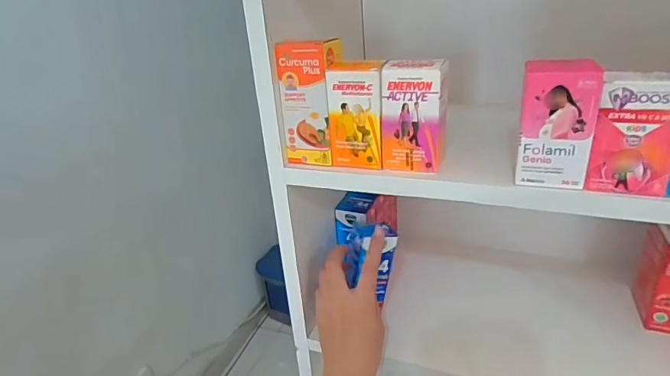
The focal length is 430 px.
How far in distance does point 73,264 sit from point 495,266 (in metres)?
1.111

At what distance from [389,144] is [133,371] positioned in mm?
1358

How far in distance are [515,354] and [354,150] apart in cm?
30.2

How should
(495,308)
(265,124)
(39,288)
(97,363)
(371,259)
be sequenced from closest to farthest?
(265,124)
(371,259)
(495,308)
(39,288)
(97,363)

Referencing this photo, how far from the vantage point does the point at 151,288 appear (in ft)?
4.781

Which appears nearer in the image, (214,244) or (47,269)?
(47,269)

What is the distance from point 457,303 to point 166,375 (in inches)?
51.78

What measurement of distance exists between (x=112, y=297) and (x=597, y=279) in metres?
1.277

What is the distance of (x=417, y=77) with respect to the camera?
1.138 ft

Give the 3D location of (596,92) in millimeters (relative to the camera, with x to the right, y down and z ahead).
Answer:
(180, -66, 297)

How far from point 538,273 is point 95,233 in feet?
3.842

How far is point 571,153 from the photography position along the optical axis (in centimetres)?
31.9

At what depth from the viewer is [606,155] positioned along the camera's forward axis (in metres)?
0.312

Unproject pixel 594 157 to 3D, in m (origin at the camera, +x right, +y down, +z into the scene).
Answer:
(0.189, -0.023, 0.315)

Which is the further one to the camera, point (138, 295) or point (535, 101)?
point (138, 295)

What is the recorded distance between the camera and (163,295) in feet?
4.936

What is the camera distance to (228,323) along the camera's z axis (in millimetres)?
1797

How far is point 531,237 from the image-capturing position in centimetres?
61.1

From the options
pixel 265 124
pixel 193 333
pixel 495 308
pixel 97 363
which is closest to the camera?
pixel 265 124

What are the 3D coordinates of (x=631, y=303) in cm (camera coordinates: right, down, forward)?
(35.7, 14.0, 52.1)

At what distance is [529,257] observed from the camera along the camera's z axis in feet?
1.930

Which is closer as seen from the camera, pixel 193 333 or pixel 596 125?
pixel 596 125

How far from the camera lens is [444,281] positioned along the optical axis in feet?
1.816
